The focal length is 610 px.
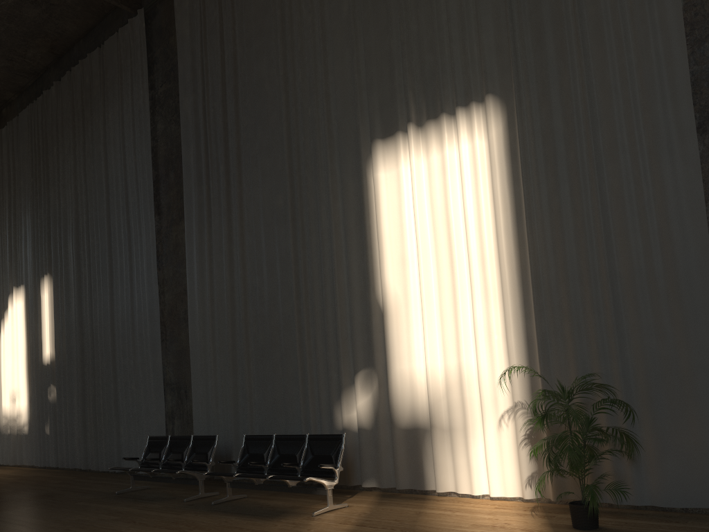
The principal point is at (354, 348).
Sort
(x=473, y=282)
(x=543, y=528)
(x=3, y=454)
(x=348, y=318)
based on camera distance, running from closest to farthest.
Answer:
(x=543, y=528) → (x=473, y=282) → (x=348, y=318) → (x=3, y=454)

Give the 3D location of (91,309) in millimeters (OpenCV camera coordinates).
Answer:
(-5411, -803, 12530)

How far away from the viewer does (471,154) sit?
684 cm

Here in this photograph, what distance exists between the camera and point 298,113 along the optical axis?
28.4ft

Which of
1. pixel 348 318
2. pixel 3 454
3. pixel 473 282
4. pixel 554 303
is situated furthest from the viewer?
pixel 3 454

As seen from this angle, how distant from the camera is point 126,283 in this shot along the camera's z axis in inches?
456

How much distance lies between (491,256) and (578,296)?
1080 millimetres

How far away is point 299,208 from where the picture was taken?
337 inches

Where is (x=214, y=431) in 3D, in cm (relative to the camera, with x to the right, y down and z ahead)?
(-223, 132, 972)

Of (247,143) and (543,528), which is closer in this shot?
(543,528)

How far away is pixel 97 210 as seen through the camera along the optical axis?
12.4m

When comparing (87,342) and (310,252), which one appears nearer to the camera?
(310,252)

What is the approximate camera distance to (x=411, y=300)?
7324 mm

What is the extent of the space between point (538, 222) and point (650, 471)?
105 inches

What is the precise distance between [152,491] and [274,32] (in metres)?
7.09

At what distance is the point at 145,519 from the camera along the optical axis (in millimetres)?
7017

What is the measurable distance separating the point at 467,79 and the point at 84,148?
30.1 ft

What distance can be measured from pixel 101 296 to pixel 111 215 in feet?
5.40

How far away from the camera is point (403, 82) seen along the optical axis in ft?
24.6

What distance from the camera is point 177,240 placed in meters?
10.8

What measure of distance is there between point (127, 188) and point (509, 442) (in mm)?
8904

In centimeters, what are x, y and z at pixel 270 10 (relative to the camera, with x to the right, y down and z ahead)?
(-125, -501, 904)

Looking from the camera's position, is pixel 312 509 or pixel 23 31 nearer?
pixel 312 509
